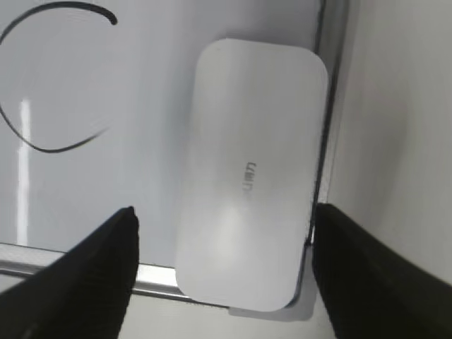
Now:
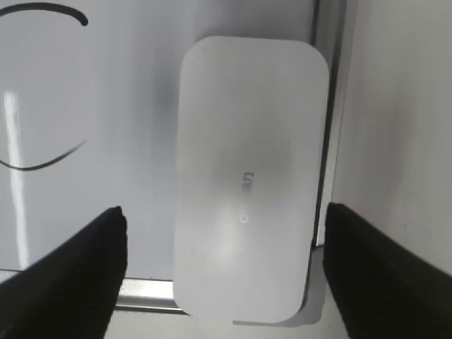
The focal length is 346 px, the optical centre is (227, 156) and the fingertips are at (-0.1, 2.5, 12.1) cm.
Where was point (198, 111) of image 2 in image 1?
[210, 104]
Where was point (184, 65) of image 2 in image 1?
[200, 63]
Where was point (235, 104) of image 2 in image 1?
[243, 101]
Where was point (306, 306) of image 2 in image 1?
[298, 300]
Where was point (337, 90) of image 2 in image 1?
[336, 96]
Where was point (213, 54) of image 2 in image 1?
[227, 55]
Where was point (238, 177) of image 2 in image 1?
[241, 167]
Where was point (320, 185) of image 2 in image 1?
[317, 185]
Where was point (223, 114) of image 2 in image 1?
[232, 109]
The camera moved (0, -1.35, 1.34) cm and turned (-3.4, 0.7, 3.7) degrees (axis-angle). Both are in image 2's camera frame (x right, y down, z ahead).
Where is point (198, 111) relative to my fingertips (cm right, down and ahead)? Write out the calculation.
Match in image 1: (210, 104)
Lens distortion: small
Corrected for the turn = (210, 104) rotated by (3.4, -0.7, -3.7) degrees = (202, 84)
Shift in y = 84 - 111 = -27 px
Pixels from centre = 84 - 156 = -72 px
Depth = (focal length · move down - pixels from centre · move ahead) / shift = (346 · (-1.35) - (-72) · 1.34) / (-27) = (-467.1 - (-96.48)) / (-27) = -370.62 / (-27) = 13.7 cm
Right of the camera = (x - centre x) · depth / focal length = (198 - 227) · 13.7 / 346 = -1.1 cm
Down from the camera = (y - centre y) · depth / focal length = (111 - 156) · 13.7 / 346 = -1.8 cm
From the fingertips = (right, down, depth) - fingertips = (-1.1, -1.8, 13.7) - (-0.1, 2.5, 12.1) = (-1.0, -4.3, 1.6) cm
Between the fingers? no
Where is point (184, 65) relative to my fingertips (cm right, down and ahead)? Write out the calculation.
Match in image 1: (200, 63)
Lens distortion: small
Corrected for the turn = (200, 63) rotated by (3.4, -0.7, -3.7) degrees = (188, 43)
Shift in y = 43 - 65 = -22 px
Pixels from centre = 43 - 156 = -113 px
Depth = (focal length · move down - pixels from centre · move ahead) / shift = (346 · (-1.35) - (-113) · 1.34) / (-22) = (-467.1 - (-151.42)) / (-22) = -315.68 / (-22) = 14.3 cm
Right of the camera = (x - centre x) · depth / focal length = (184 - 227) · 14.3 / 346 = -1.8 cm
Down from the camera = (y - centre y) · depth / focal length = (65 - 156) · 14.3 / 346 = -3.8 cm
From the fingertips = (right, down, depth) - fingertips = (-1.8, -3.8, 14.3) - (-0.1, 2.5, 12.1) = (-1.7, -6.3, 2.2) cm
Between the fingers? no
